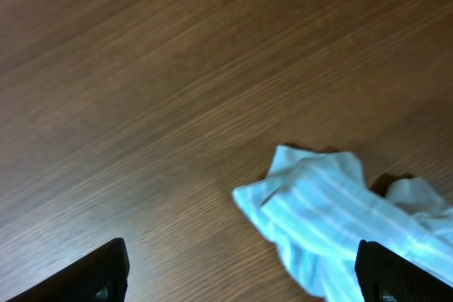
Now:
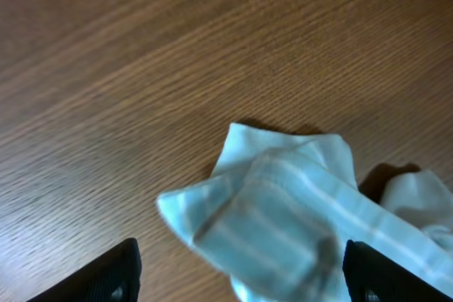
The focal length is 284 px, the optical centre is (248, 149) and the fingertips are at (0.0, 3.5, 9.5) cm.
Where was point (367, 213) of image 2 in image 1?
[366, 197]
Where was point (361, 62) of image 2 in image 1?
[366, 104]
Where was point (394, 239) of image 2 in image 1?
[386, 217]
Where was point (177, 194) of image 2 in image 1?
[246, 187]
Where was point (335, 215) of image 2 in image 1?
[343, 197]
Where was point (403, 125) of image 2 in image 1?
[399, 146]
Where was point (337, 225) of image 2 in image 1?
[344, 204]
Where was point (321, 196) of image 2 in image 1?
[335, 186]
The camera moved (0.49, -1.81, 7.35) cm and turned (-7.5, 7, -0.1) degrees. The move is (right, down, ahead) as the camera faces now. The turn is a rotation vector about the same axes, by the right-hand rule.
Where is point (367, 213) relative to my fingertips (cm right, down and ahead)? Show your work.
Match in image 1: (366, 197)
Lens distortion: small
Corrected for the turn = (366, 197) rotated by (7.5, -7, 0.1) degrees = (326, 158)
Parallax in y = 158 − 213 = -55 px
Pixels from centre = 158 − 149 = 9 px
Depth = (focal length × move down − pixels from centre × move ahead) / parallax = (284 × (-1.81) − 9 × 7.35) / (-55) = (-514.04 − 66.15) / (-55) = -580.19 / (-55) = 10.5 cm
Right of the camera = (x − centre x) × depth / focal length = (367 − 248) × 10.5 / 284 = 4.4 cm
Down from the camera = (y − centre y) × depth / focal length = (213 − 149) × 10.5 / 284 = 2.4 cm
From the fingertips = (right, down, depth) − fingertips = (4.4, 2.4, 10.5) − (0.0, 3.5, 9.5) = (4.4, -1.1, 1.0) cm
Would closing now pinch that exact spot? maybe
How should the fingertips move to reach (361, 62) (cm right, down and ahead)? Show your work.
Match in image 1: (366, 104)
Lens distortion: small
Corrected for the turn = (366, 104) rotated by (7.5, -7, 0.1) degrees = (330, 68)
Parallax in x = 330 − 361 = -31 px
Pixels from centre = 330 − 248 = 82 px
Depth = (focal length × move right − pixels from centre × move ahead) / parallax = (284 × 0.49 − 82 × 7.35) / (-31) = (139.16 − 602.7) / (-31) = -463.54 / (-31) = 15.0 cm
Right of the camera = (x − centre x) × depth / focal length = (361 − 248) × 15.0 / 284 = 6.0 cm
Down from the camera = (y − centre y) × depth / focal length = (62 − 149) × 15.0 / 284 = -4.6 cm
From the fingertips = (right, down, depth) − fingertips = (6.0, -4.6, 15.0) − (0.0, 3.5, 9.5) = (6.0, -8.1, 5.5) cm
Would closing now pinch that exact spot? no
